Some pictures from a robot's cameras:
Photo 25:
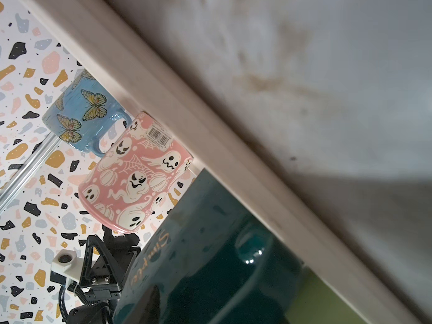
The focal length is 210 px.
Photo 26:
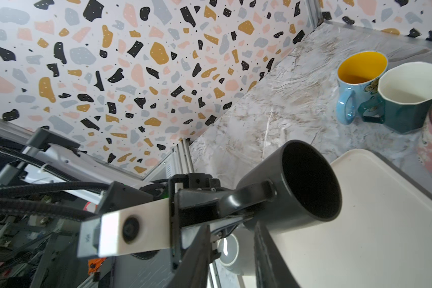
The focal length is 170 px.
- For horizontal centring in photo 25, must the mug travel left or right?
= right
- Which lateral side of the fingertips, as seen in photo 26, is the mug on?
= right
